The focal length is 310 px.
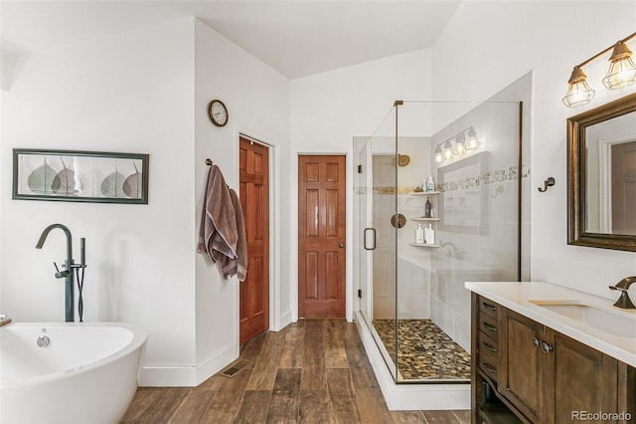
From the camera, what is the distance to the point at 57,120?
231 cm

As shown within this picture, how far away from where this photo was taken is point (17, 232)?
232cm

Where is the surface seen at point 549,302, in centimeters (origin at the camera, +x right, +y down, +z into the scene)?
(103, 40, 138)

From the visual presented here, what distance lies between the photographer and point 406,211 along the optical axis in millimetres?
2578

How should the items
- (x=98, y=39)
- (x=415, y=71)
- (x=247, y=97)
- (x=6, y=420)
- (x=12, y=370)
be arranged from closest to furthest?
(x=6, y=420)
(x=12, y=370)
(x=98, y=39)
(x=247, y=97)
(x=415, y=71)

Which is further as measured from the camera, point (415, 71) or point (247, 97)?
point (415, 71)

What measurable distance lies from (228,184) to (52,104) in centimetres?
139

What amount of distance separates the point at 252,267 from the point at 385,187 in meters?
1.55

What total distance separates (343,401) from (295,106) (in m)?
3.01

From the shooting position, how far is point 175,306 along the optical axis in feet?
7.61

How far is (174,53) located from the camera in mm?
2318

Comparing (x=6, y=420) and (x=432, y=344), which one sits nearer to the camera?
(x=6, y=420)

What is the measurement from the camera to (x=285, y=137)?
355cm

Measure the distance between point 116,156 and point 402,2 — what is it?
8.45 ft

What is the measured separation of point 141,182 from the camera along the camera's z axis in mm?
2287

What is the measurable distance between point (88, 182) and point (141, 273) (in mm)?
776

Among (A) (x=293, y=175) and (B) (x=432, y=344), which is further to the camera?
(A) (x=293, y=175)

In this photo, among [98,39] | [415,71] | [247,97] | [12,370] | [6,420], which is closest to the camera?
[6,420]

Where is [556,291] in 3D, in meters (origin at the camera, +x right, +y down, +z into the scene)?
(1.19, 0.39, 1.54)

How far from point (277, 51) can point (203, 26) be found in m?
0.80

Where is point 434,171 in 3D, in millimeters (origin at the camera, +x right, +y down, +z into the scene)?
(995, -343, 2625)

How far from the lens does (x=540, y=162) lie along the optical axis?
1.81 m

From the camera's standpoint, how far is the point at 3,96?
2.30 meters
